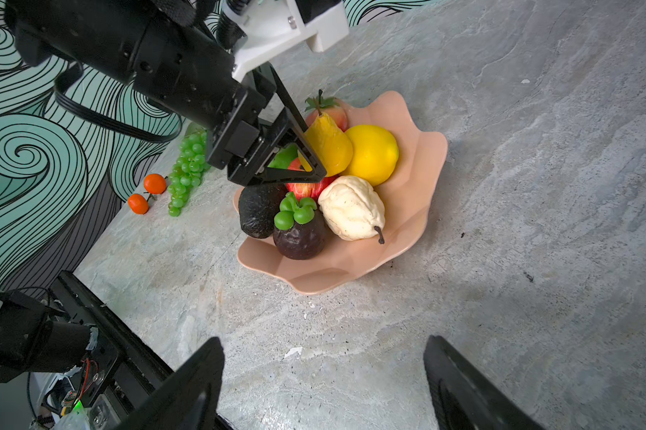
Would the fingers be to the left of the fruit bowl seen at <408, 201> in this picture?

yes

From the gripper's fingertips, is the yellow pear seen at <327, 143> farther than 100 mm away in a straight line?

yes

i'm wondering: would 100 mm forward leave the fingertips short of the fruit bowl seen at <408, 201>?

yes

